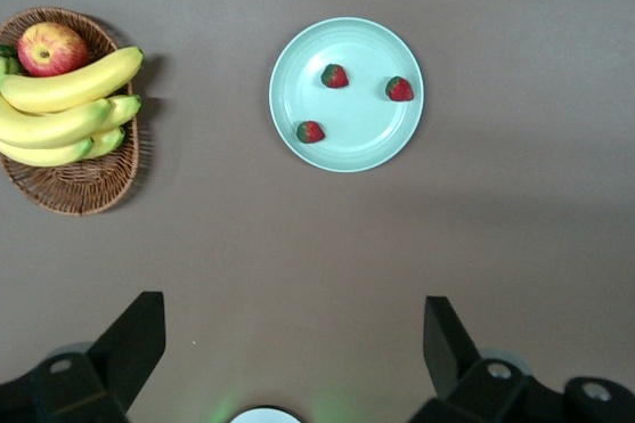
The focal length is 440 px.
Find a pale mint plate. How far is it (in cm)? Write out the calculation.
Pixel: (368, 127)
Endpoints: (269, 94), (423, 94)
Span in pixels = 423 - 269 = 154 px
True span ≈ 19.9 cm
Depth = focal length · true span / span in pixels = 440 · 19.9 / 154 = 56.9 cm
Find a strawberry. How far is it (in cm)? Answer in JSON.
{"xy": [333, 75], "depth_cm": 56.1}
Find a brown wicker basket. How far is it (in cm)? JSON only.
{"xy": [82, 188], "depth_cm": 63.0}
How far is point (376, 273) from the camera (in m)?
0.64
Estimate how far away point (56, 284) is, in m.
0.67
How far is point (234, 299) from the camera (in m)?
0.66
